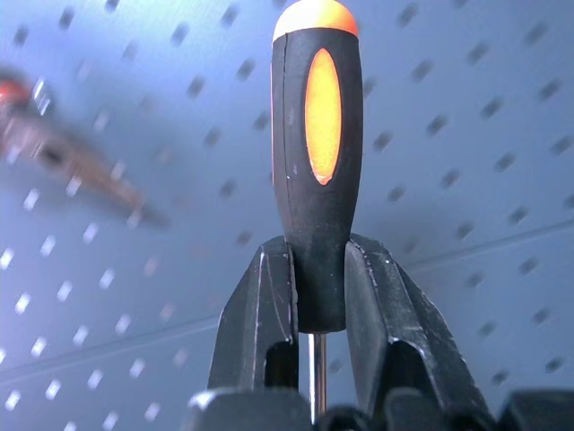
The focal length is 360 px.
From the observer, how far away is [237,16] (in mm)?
158

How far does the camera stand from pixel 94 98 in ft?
0.546

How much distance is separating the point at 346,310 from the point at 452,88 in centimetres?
12.5

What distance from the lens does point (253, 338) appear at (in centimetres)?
6.3

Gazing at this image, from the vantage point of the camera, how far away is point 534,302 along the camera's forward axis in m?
0.173

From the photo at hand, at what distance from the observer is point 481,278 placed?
0.174 meters

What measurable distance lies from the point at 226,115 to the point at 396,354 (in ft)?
0.440

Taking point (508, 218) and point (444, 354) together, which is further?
point (508, 218)

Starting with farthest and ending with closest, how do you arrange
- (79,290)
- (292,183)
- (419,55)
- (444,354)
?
(79,290) → (419,55) → (292,183) → (444,354)

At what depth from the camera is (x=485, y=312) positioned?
176mm

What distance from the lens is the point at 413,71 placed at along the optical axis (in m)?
0.160

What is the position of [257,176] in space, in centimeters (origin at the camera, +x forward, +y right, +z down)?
(16.8, -1.4, -2.0)

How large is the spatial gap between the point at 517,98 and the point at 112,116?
0.619ft

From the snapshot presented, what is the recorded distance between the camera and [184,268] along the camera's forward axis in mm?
178

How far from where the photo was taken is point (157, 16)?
0.525 feet

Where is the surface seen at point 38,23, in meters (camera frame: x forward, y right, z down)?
(0.162, -0.115, -0.090)

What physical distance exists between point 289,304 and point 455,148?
0.133 meters

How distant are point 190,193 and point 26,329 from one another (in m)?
0.124

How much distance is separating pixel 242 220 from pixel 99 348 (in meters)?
0.109

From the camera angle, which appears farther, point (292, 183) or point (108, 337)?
point (108, 337)

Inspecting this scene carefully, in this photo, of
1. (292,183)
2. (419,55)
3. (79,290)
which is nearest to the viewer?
(292,183)

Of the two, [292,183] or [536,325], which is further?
[536,325]

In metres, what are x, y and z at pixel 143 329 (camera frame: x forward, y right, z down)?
(0.187, -0.076, 0.059)
